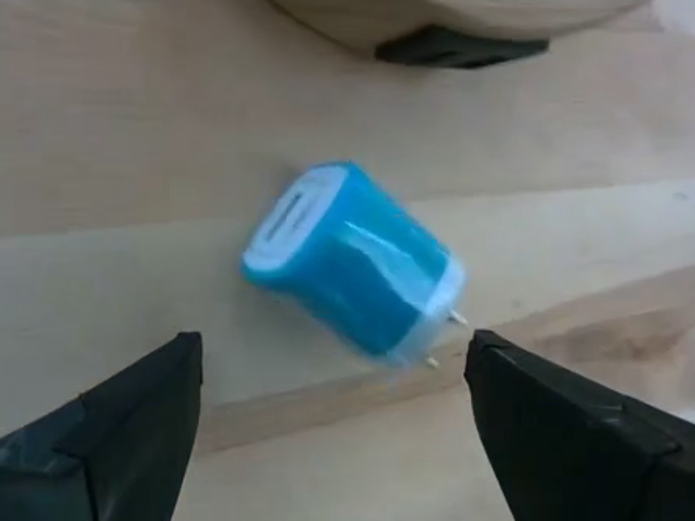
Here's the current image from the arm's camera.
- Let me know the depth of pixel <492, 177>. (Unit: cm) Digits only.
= 13.7
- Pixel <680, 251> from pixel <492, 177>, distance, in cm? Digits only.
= 8.5
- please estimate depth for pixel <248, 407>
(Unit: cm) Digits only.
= 11.8
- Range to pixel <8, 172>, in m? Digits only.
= 0.086
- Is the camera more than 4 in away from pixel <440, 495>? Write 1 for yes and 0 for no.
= 1
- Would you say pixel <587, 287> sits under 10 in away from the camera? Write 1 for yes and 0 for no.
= 1
